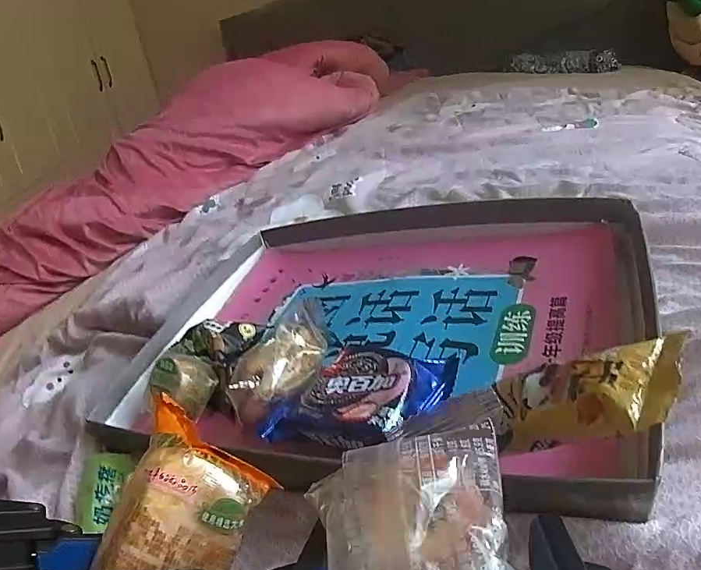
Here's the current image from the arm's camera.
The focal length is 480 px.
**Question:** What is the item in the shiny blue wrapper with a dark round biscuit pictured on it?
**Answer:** A packet of sandwich biscuits

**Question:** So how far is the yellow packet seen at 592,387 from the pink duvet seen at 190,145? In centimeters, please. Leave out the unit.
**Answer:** 82.3

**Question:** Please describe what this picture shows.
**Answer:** The picture shows several wrapped snacks in and around a shallow box on a bed with patterned bedding, with a bundled pink cover behind it.

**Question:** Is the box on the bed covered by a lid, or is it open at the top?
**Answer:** Open at the top

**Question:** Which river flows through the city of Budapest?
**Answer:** The Danube flows through Budapest.

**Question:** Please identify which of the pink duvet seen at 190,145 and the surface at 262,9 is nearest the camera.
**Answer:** pink duvet seen at 190,145

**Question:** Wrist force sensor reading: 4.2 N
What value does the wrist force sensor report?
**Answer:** The wrist force sensor reports 4.2 N.

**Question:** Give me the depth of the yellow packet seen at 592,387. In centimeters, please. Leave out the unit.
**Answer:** 12.0

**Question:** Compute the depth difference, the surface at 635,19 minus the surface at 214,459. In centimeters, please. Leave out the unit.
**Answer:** 132.2

